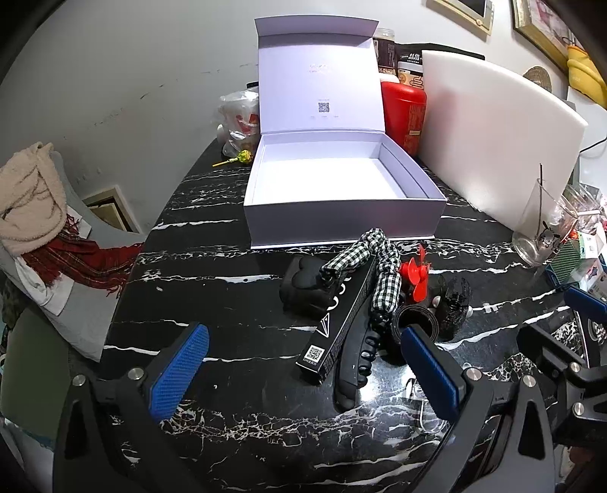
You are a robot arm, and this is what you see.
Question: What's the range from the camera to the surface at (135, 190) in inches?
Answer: 26.1

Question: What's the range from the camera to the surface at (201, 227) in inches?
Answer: 11.3

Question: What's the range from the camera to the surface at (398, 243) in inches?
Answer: 10.2

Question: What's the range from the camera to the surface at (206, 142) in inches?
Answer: 22.6

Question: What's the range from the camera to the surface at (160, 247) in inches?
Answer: 10.5

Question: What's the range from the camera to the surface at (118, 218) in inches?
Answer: 27.4

